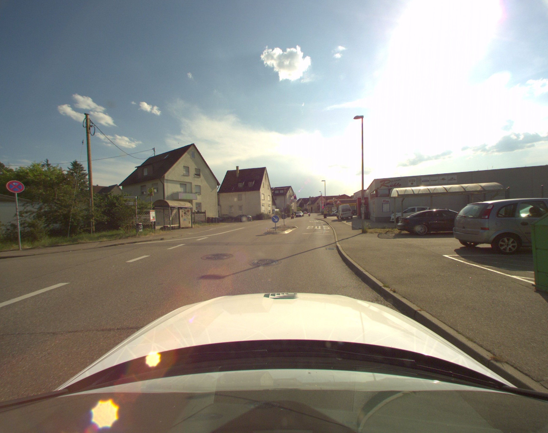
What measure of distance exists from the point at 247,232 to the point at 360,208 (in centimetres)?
2099

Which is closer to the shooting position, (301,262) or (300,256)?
(301,262)

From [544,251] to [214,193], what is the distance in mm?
35016

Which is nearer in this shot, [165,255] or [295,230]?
[165,255]

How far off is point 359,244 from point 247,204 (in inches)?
1568

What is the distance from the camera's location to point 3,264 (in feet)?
25.5

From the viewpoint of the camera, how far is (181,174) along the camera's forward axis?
29359 mm

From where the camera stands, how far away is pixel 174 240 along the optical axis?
41.6ft

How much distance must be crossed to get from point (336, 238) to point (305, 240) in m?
1.92

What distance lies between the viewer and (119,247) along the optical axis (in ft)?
34.5

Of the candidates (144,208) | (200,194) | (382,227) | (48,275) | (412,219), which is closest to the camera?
(48,275)

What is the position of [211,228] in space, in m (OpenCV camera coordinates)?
(-6.93, 1.34, 21.38)

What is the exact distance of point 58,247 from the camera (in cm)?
1094

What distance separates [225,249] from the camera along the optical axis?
30.7 ft

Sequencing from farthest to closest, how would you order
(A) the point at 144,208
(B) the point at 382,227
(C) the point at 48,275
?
(B) the point at 382,227 > (A) the point at 144,208 > (C) the point at 48,275

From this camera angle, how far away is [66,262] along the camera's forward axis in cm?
731

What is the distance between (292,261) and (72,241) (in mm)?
13989

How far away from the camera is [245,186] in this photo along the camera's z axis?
158 feet

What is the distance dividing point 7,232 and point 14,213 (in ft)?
4.41

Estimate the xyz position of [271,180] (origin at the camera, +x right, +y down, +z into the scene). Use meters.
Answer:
(-1.73, -9.22, 54.79)

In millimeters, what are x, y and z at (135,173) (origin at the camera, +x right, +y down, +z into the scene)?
(-23660, -6791, 34001)

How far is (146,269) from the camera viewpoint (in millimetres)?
6080
